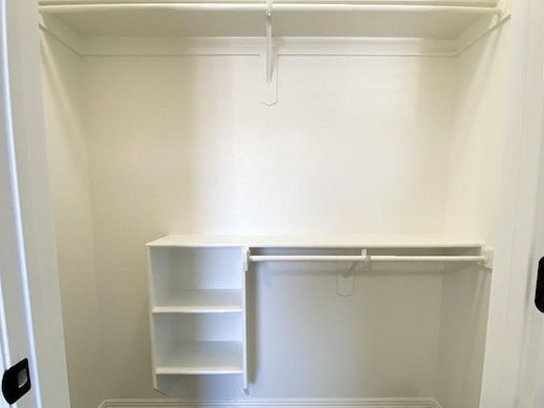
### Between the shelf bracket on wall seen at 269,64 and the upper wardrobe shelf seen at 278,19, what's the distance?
Roughly 17 centimeters

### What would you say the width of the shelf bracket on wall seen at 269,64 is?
Roughly 5 centimeters

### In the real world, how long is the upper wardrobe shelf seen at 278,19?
Roughly 185 centimeters

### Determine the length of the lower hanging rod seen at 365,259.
Roughly 100 centimeters

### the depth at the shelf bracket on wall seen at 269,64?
Roughly 159 centimeters

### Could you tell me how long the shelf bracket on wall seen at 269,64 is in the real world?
Roughly 47 centimeters

